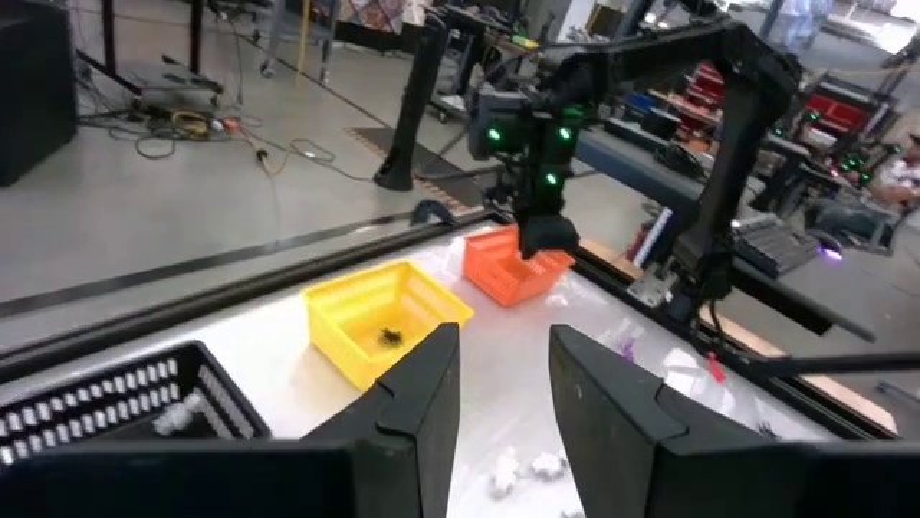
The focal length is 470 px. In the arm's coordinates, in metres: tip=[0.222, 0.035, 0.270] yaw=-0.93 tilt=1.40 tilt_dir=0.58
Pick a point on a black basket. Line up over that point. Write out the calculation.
Black basket: at (104, 407)
Where the gripper would land: below the image
Offset right in the image: about -0.186 m
Offset up in the image: about 0.144 m
Image right, in the arm's axes = (cos(yaw), sin(yaw)) = (cos(-0.93), sin(-0.93)) = (0.598, -0.802)
Image up, in the arm's axes = (-sin(yaw), cos(yaw)) = (0.802, 0.598)
Move = offset right * image right + offset up * image up = -0.186 * (0.598, -0.802) + 0.144 * (0.802, 0.598) = (0.004, 0.235) m
Target = tip + move = (0.222, 0.035) + (0.004, 0.235) = (0.226, 0.270) m
Length of the move = sqrt(0.004^2 + 0.235^2) = 0.235 m
Already lined up (within 0.02 m)? 0.235 >= 0.02, so no
